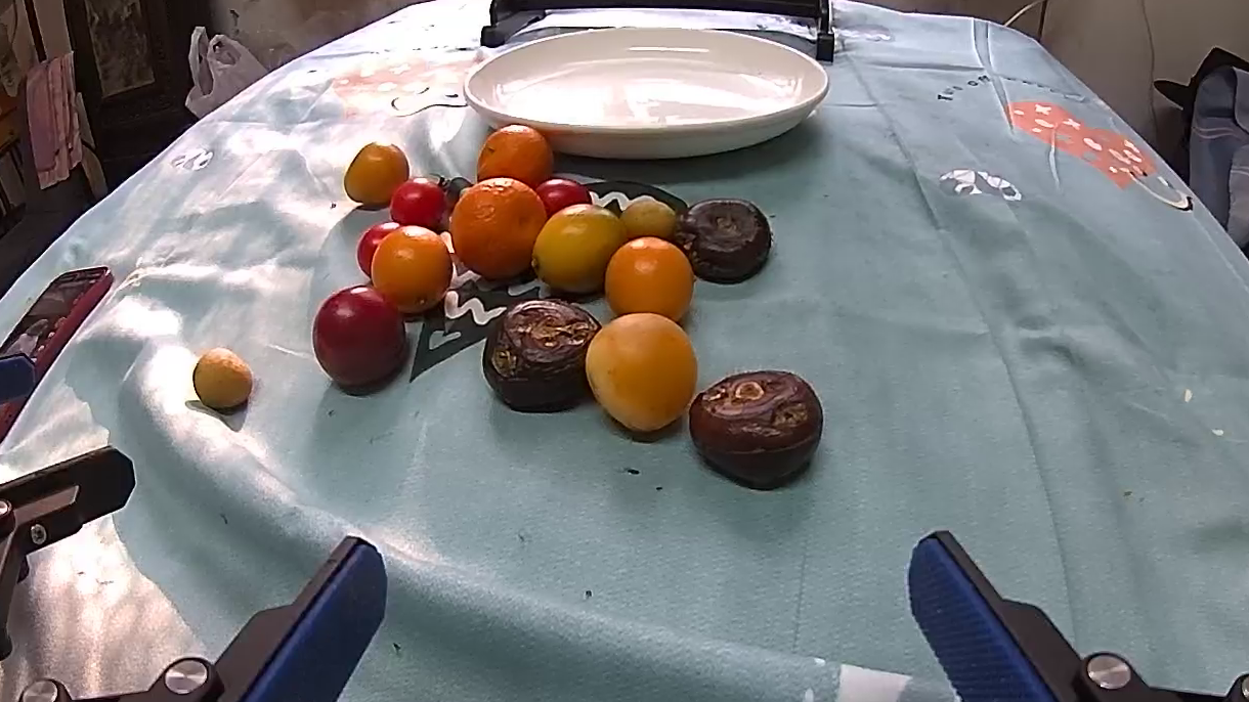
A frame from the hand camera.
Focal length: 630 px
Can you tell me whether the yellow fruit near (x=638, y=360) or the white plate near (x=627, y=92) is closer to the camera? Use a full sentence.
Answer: Between the white plate near (x=627, y=92) and the yellow fruit near (x=638, y=360), the nearer to the camera turns out to be the yellow fruit.
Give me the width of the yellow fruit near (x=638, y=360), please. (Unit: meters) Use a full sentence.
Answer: The span of the yellow fruit near (x=638, y=360) from edge to edge is 0.035m.
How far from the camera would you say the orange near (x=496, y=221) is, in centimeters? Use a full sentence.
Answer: The range from the camera to the orange near (x=496, y=221) is 26.7cm.
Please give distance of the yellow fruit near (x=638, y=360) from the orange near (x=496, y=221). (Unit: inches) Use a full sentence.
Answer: The distance separating the yellow fruit near (x=638, y=360) and the orange near (x=496, y=221) is roughly 4.3in.
